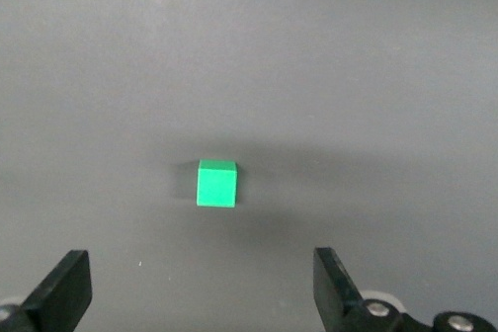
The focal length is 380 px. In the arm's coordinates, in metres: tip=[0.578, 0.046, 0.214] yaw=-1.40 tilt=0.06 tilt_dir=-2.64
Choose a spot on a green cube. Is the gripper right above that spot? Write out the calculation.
Green cube: at (216, 174)
Spot straight below the gripper: (212, 169)
Offset right in the image ≈ 0.004 m
Offset up in the image ≈ -0.005 m
Image right, in the arm's axes = (cos(yaw), sin(yaw)) = (cos(-1.40), sin(-1.40)) = (0.170, -0.985)
Image up, in the arm's axes = (-sin(yaw), cos(yaw)) = (0.985, 0.170)
Move = offset right · image right + offset up · image up = 0.004 · (0.170, -0.985) + (-0.005) · (0.985, 0.170) = (-0.004, -0.005) m
New position = tip + move = (0.578, 0.046) + (-0.004, -0.005) = (0.574, 0.041) m
Distance to move = √((-0.004)² + (-0.005)²) = 0.006 m
Lined up (within 0.02 m)? 0.006 < 0.02, so yes
